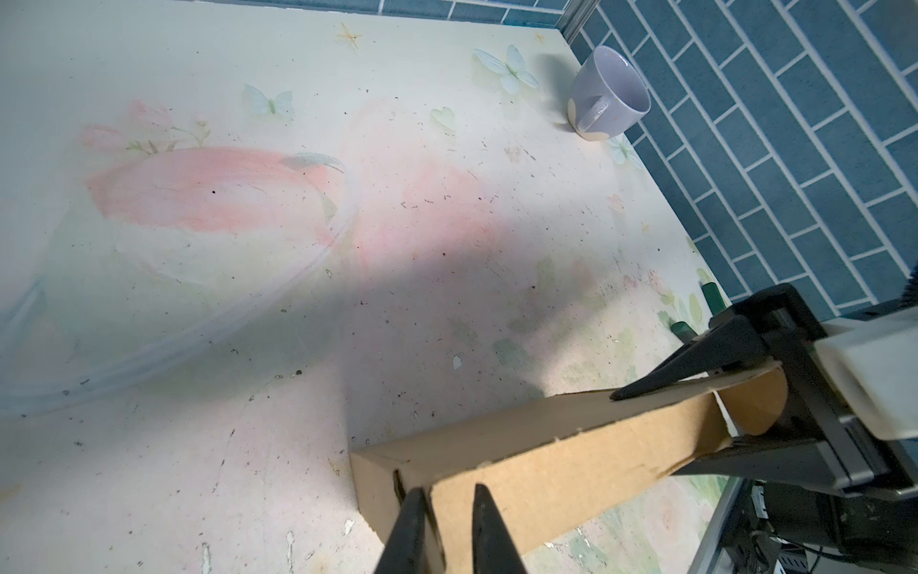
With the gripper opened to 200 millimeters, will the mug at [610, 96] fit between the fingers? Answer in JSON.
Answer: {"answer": true}
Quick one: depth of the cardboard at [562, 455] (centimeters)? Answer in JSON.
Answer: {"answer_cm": 13}
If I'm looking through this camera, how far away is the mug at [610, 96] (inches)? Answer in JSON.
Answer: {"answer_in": 18}
